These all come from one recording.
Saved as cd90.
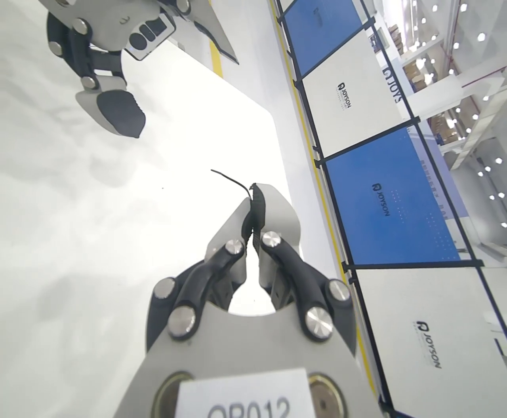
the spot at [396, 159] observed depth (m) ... 1.89
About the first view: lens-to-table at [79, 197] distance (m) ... 0.21
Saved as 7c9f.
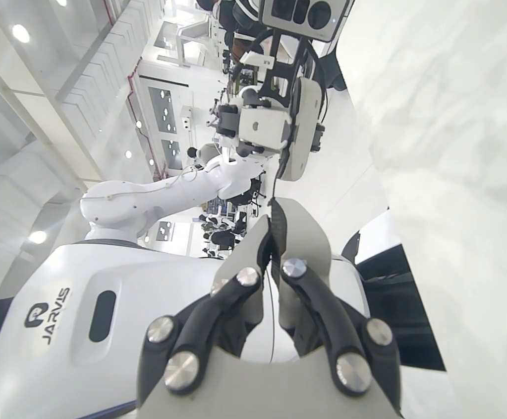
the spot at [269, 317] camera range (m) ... 0.38
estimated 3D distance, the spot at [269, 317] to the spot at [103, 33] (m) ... 6.81
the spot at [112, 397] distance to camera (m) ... 0.31
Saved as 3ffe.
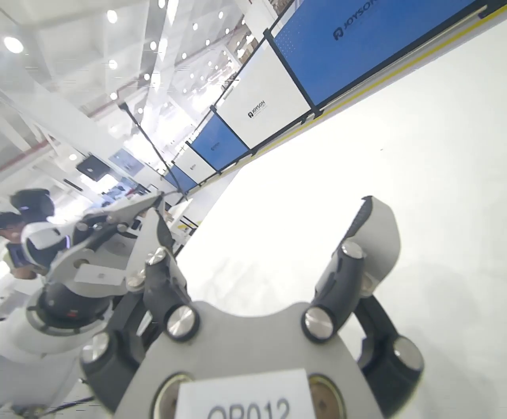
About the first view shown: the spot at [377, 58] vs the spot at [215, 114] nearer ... spot at [215, 114]
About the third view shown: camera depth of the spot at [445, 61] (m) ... 0.28
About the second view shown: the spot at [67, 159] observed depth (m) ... 4.91
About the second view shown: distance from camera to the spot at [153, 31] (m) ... 5.86
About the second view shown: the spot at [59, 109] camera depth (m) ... 4.14
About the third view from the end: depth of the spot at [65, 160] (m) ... 0.21
